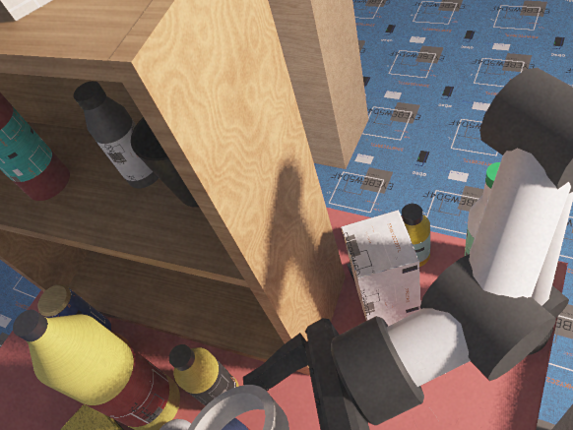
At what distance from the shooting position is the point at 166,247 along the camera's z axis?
576 millimetres

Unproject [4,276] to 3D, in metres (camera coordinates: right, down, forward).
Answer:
(-1.217, 0.263, 2.236)

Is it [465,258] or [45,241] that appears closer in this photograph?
[465,258]

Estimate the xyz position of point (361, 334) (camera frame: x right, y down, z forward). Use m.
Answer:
(0.057, 0.090, 0.392)

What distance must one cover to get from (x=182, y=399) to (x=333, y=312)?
0.264 meters

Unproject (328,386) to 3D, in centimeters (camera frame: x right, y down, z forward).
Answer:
(3.2, 13.1, 39.4)

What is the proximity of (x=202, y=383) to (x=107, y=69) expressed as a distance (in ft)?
1.539

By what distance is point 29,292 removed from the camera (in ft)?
7.063

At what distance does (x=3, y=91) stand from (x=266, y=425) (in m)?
0.593

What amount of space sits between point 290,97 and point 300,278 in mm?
228

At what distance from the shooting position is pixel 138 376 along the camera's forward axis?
67.1 cm

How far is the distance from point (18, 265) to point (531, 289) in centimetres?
75.8

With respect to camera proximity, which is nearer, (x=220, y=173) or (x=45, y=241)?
(x=220, y=173)

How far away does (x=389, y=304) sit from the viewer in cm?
68.6

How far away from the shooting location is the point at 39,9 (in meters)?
0.361

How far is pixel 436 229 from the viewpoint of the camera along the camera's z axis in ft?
6.203

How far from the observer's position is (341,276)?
0.813m

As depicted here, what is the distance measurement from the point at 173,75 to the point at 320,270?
42.1 centimetres

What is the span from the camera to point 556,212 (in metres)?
0.363

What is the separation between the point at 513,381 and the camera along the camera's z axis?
0.694m
